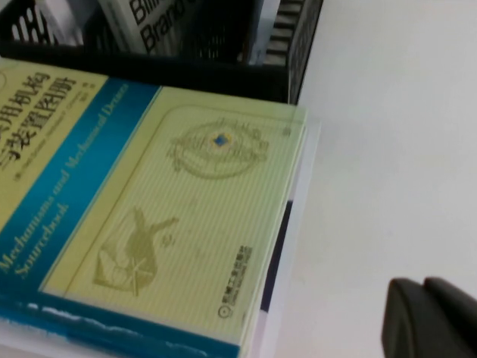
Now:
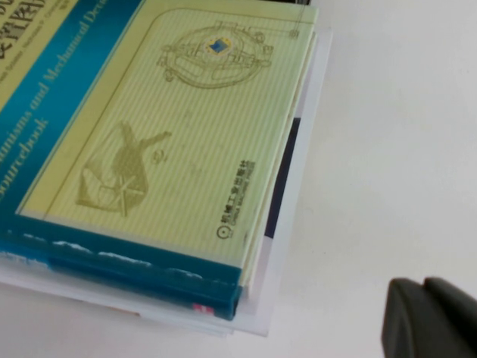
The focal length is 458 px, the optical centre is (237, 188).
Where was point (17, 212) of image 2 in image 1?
[39, 290]
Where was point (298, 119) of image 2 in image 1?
[291, 201]
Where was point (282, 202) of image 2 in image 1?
[275, 280]
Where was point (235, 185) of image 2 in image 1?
[234, 268]
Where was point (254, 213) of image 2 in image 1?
[251, 295]
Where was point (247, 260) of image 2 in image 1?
[245, 337]
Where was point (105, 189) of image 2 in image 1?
[119, 269]
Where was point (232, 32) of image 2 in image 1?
[232, 128]
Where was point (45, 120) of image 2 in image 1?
[66, 205]
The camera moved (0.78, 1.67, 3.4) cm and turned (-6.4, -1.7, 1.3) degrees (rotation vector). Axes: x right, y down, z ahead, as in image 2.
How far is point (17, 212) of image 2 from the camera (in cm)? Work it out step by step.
Match in image 1: (39, 290)
Lens distortion: small
With the camera's turn undone = (39, 290) rotated by (6.4, 1.7, -1.3) degrees = (60, 241)
Parallax in x = 60 - 17 = 43 px
Pixels from centre = 60 - 237 = -177 px
Depth = (focal length * move right - pixels from centre * move ahead) / parallax = (458 * 0.78 - (-177) * 3.4) / 43 = (357.24 - (-601.8)) / 43 = 959.04 / 43 = 22.3 cm
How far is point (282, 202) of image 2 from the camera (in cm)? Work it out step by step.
Match in image 1: (275, 280)
Lens distortion: small
With the camera's turn undone = (275, 280) rotated by (6.4, 1.7, -1.3) degrees = (289, 227)
Parallax in y = 227 - 202 = 25 px
Pixels from centre = 227 - 188 = 39 px
Depth = (focal length * move down - pixels from centre * move ahead) / parallax = (458 * 1.67 - 39 * 3.4) / 25 = (764.86 - 132.6) / 25 = 632.26 / 25 = 25.3 cm
